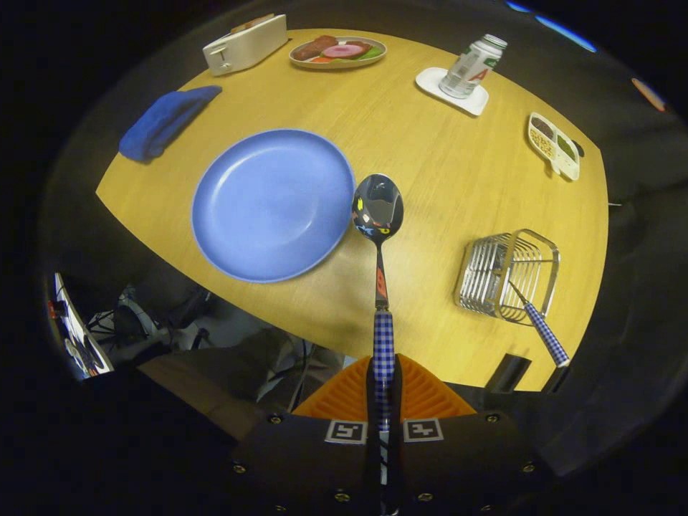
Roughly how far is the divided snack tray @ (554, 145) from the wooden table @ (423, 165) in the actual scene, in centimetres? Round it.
33 cm.
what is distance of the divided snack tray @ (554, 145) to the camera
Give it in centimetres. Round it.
28 cm.
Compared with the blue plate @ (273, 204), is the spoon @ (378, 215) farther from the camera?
No.
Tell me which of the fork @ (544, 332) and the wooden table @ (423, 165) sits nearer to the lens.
The fork.
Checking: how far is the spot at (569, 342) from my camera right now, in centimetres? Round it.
26 cm.
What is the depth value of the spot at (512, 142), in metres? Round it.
0.30 m.
